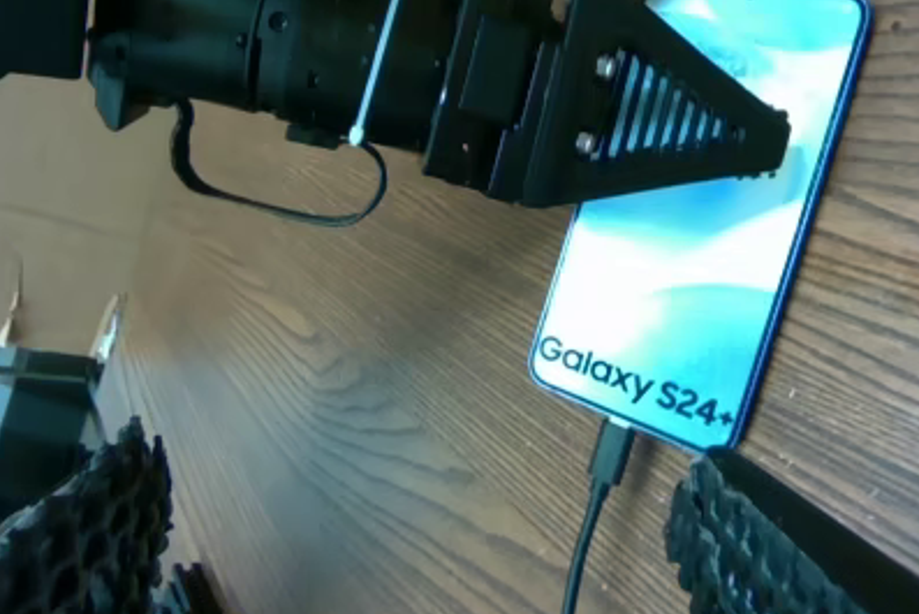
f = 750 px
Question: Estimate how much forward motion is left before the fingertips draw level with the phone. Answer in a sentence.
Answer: Along the tool axis, the phone sits beyond the tool tip by 16.6 cm.

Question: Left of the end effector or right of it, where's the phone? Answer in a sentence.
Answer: To reach the phone, the hand has to go right.

